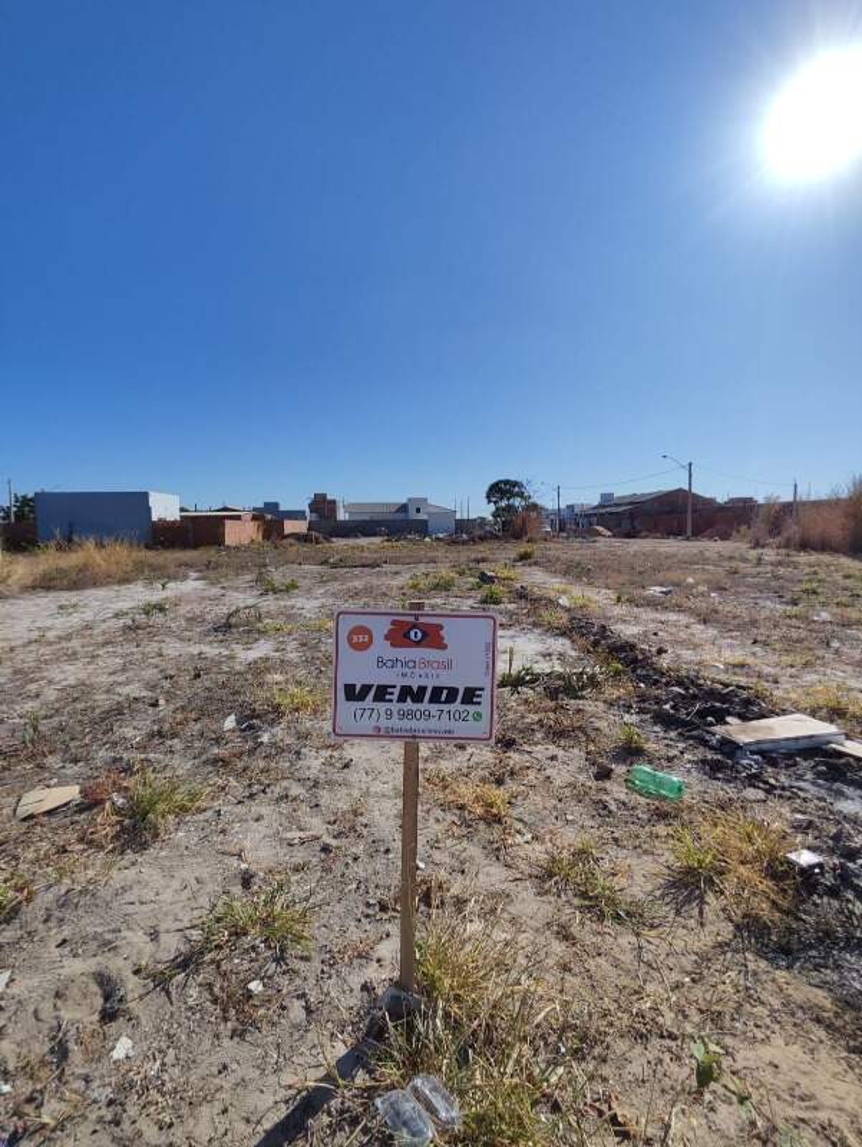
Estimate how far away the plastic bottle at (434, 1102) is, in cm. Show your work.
Edges: (417, 1076), (457, 1127)
Actual size ≈ 15.8 cm
Apparent size = √((457 - 417)² + (1127 - 1076)²) = 65 px
Focal length ≈ 530 px
Depth = focal length × actual size / apparent size = 530 × 15.8 / 65 = 128.8 cm
